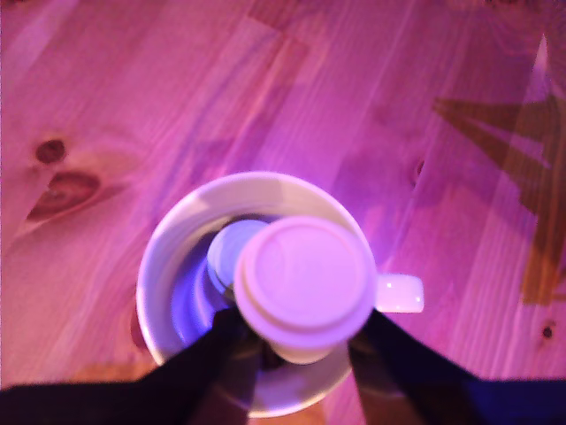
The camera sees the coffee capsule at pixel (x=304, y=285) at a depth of 8.7 cm.
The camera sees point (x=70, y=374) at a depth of 19.3 cm.
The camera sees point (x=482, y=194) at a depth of 24.2 cm.
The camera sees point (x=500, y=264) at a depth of 23.2 cm.
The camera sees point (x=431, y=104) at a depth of 25.3 cm.
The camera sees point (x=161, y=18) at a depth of 24.6 cm.
